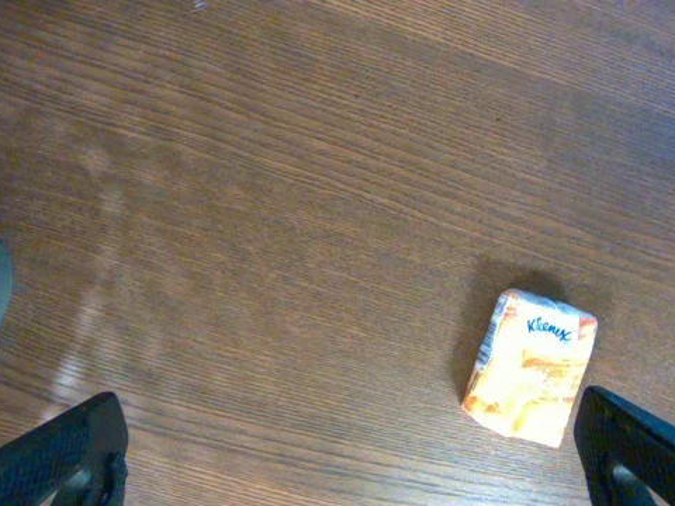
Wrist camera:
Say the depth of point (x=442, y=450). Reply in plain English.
Measured from the camera, point (x=442, y=450) is 27.1 cm away.
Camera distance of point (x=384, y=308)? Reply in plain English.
Along the camera's viewing axis, point (x=384, y=308) is 26.9 cm out.
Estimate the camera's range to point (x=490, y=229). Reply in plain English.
Along the camera's viewing axis, point (x=490, y=229) is 27.0 cm out.
